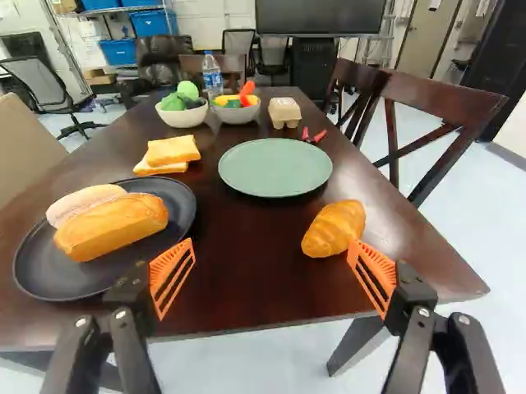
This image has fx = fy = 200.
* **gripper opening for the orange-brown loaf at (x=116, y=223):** 0.063 m
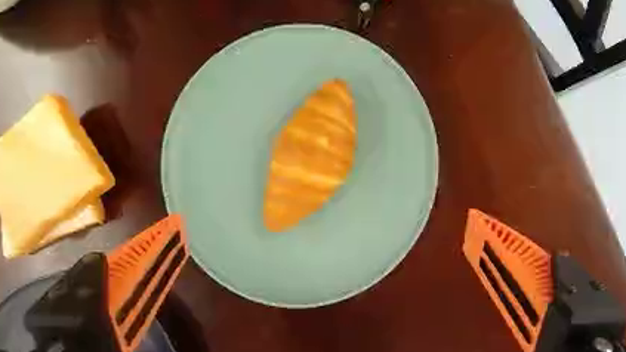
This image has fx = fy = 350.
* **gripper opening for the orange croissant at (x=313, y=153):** 0.066 m
